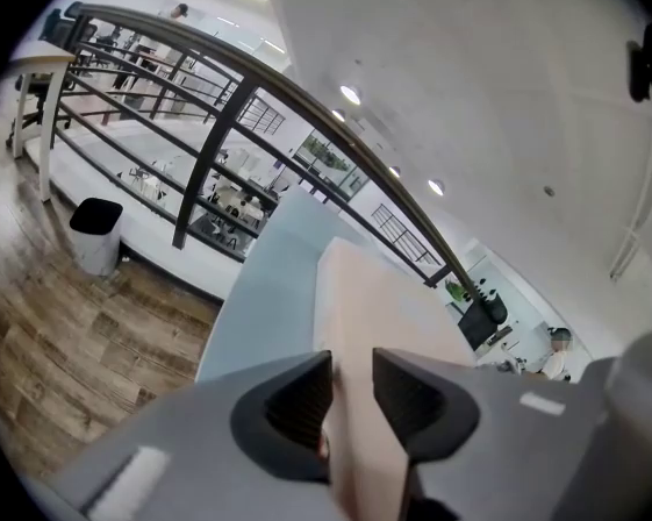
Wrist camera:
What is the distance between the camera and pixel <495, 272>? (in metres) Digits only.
3.769

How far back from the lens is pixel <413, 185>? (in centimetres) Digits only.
581.2

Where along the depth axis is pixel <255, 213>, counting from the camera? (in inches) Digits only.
212.3

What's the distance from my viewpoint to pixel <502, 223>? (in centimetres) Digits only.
283.5

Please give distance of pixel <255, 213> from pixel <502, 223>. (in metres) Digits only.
6.848

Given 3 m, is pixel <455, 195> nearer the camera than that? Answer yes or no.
No.

